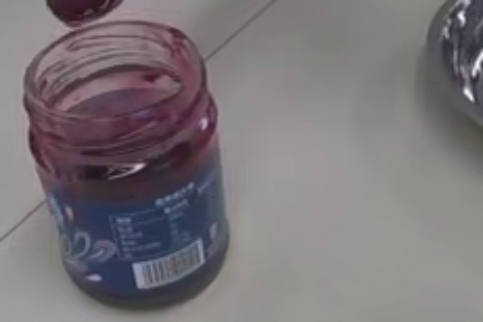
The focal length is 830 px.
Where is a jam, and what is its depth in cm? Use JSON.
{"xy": [124, 118], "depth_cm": 22.1}
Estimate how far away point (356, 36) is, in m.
0.373
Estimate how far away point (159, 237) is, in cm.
24.5
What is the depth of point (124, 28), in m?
0.250
